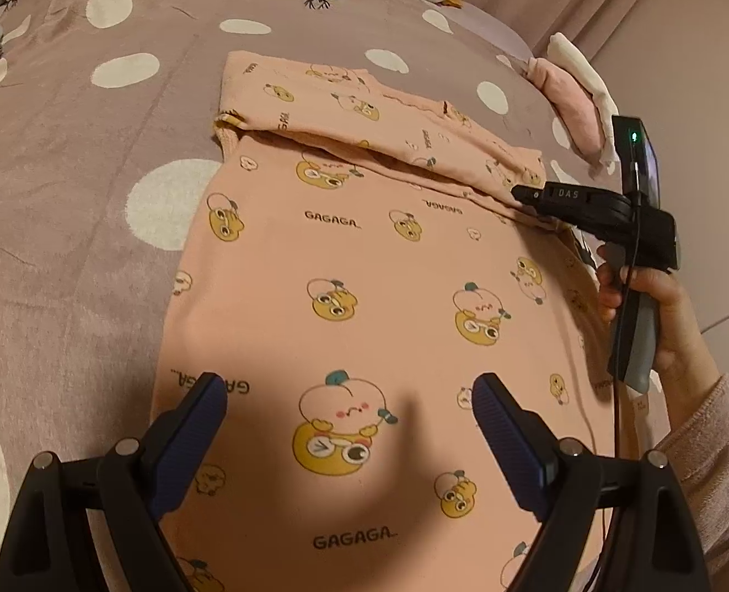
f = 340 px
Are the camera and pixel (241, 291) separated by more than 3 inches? yep
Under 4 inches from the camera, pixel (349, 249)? nope
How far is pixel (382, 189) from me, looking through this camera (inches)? 9.0 inches
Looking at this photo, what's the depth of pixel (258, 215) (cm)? 17.2 centimeters
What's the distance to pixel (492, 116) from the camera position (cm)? 44.1 centimeters
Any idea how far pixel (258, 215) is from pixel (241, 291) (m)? 0.049 meters
